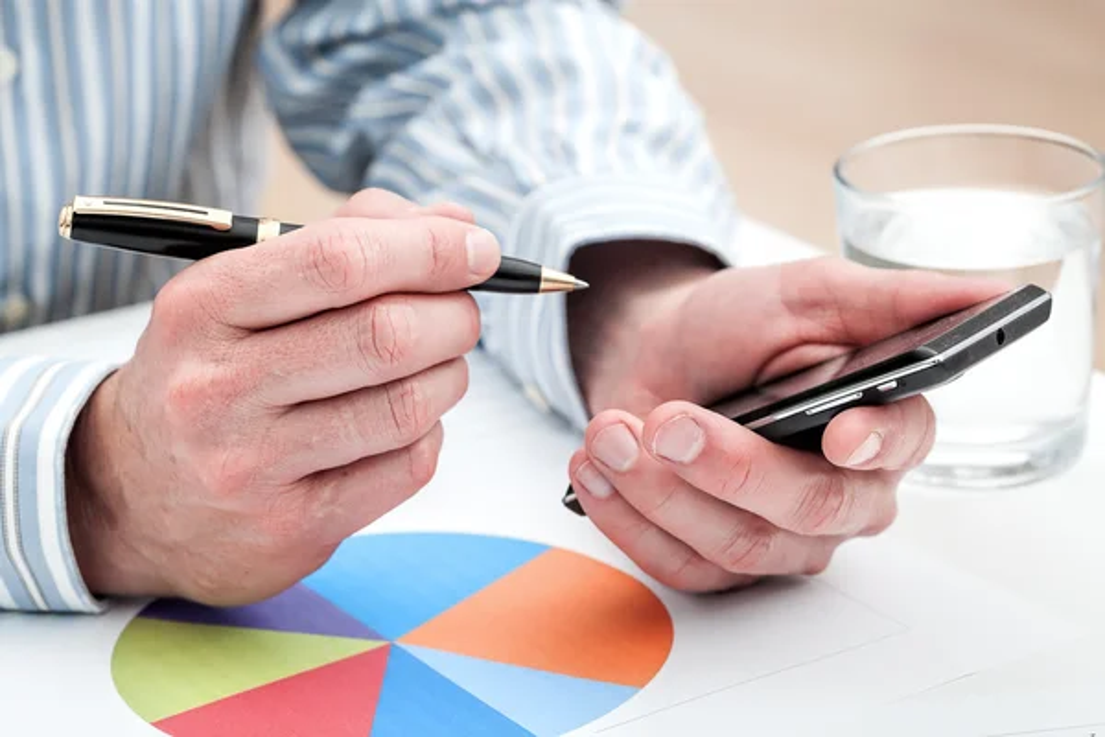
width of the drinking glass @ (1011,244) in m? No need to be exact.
approximately 0.07 m
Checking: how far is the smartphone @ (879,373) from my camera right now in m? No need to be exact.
approximately 0.53 m
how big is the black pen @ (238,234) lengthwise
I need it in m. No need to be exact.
approximately 0.13 m
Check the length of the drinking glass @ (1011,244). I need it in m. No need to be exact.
approximately 0.10 m
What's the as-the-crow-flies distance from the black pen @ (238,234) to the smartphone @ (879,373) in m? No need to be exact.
approximately 0.16 m
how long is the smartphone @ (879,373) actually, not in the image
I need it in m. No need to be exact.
approximately 0.13 m
